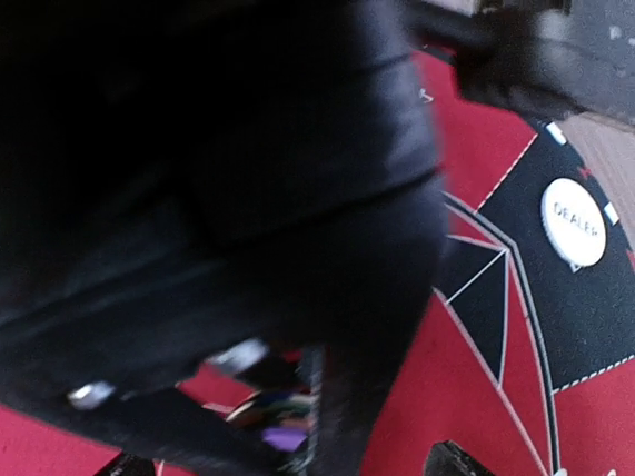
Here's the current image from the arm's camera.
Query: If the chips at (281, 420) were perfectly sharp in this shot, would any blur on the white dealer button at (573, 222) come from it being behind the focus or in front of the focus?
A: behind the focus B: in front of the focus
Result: A
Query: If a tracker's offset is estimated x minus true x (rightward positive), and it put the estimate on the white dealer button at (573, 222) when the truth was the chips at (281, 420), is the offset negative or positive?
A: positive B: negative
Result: A
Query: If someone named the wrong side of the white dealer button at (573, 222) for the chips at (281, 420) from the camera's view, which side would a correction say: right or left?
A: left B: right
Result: A
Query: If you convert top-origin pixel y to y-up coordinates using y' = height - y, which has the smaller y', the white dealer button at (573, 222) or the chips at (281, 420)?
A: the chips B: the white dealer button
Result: A
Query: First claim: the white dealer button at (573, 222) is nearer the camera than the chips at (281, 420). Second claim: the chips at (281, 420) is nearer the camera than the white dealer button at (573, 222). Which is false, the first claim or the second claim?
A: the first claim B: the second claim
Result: A
